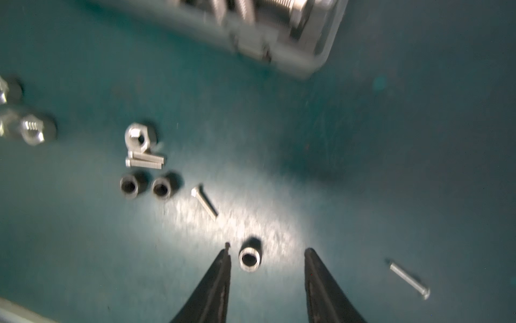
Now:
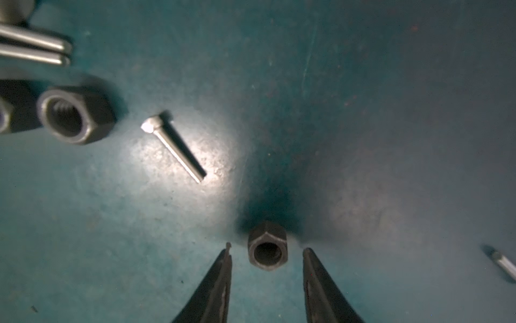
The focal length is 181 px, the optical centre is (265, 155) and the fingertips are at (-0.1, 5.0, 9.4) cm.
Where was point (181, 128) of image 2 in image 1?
[208, 191]
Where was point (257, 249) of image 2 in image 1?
[243, 256]
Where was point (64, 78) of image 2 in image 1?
[160, 172]
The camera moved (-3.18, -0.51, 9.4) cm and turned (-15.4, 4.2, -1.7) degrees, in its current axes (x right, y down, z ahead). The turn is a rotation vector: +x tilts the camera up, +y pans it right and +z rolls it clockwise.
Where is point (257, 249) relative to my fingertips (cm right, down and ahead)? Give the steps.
In image 1: (243, 256)
Lens distortion: small, but non-square pixels can throw off triangulation
Depth by eye ≈ 9.9 cm
Right of the camera ≈ -0.5 cm
Down from the camera ≈ 4.8 cm
From the fingertips = (right, down, depth) - fingertips = (-0.5, 4.8, 9.9) - (-0.1, 5.0, 9.4) = (-0.4, -0.2, 0.5) cm
Between the fingers? maybe
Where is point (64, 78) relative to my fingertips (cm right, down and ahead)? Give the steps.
In image 1: (160, 172)
Lens distortion: small
Without the rotation = (160, 172) rotated by (15.4, -4.2, 1.7) degrees = (140, 119)
Parallax in x = 140 - 64 = 76 px
Pixels from centre = 140 - 265 = -125 px
Depth = (focal length * move right - pixels from centre * move ahead) / parallax = (181 * (-3.18) - (-125) * 9.4) / 76 = (-575.58 - (-1175)) / 76 = 599.42 / 76 = 7.9 cm
Right of the camera ≈ -8.8 cm
Down from the camera ≈ -3.2 cm
From the fingertips = (right, down, depth) - fingertips = (-8.8, -3.2, 7.9) - (-0.1, 5.0, 9.4) = (-8.7, -8.2, -1.5) cm
Between the fingers? no
